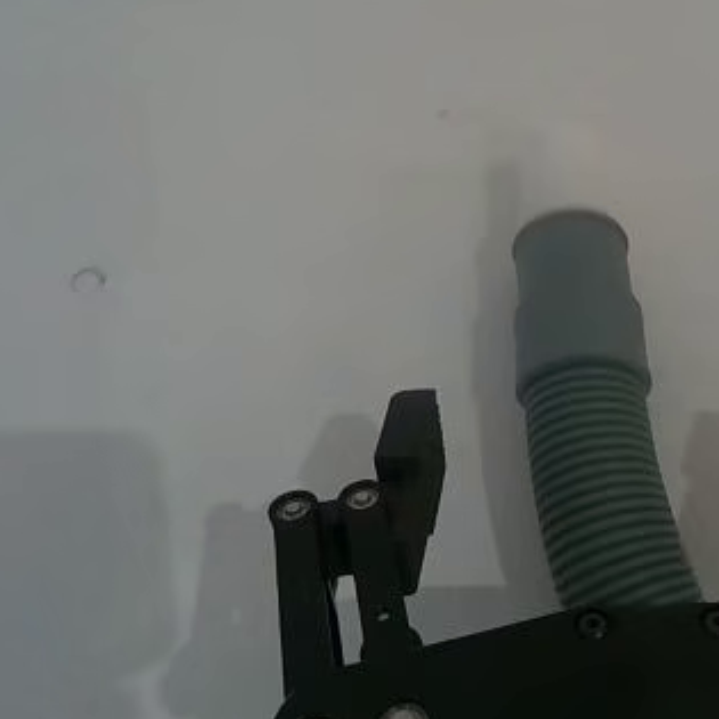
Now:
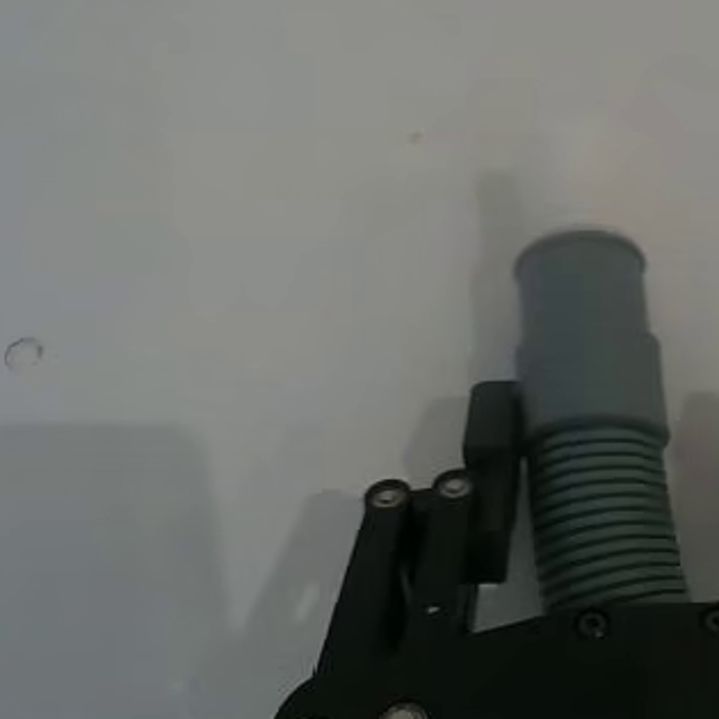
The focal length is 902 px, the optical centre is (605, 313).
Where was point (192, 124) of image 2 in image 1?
[262, 88]
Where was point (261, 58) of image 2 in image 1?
[323, 36]
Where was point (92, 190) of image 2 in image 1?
[173, 139]
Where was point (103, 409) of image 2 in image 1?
[178, 322]
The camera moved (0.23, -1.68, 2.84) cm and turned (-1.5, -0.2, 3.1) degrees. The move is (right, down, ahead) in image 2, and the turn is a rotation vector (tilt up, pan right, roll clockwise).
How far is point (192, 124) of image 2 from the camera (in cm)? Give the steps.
Match in image 1: (262, 88)
Lens distortion: small
Without the rotation = (262, 88) rotated by (1.5, 0.2, -3.1) degrees = (251, 82)
Disparity in x = 251 - 192 = 59 px
Pixels from centre = 251 - 605 = -354 px
Depth = (focal length · move right - pixels from centre · move ahead) / disparity = (902 · 0.23 - (-354) · 2.84) / 59 = (207.46 - (-1005.36)) / 59 = 1212.82 / 59 = 20.6 cm
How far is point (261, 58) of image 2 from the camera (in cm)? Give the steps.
Match in image 1: (323, 36)
Lens distortion: small
Without the rotation = (323, 36) rotated by (1.5, 0.2, -3.1) degrees = (309, 26)
Disparity in x = 309 - 261 = 48 px
Pixels from centre = 309 - 605 = -296 px
Depth = (focal length · move right - pixels from centre · move ahead) / disparity = (902 · 0.23 - (-296) · 2.84) / 48 = (207.46 - (-840.64)) / 48 = 1048.1 / 48 = 21.8 cm
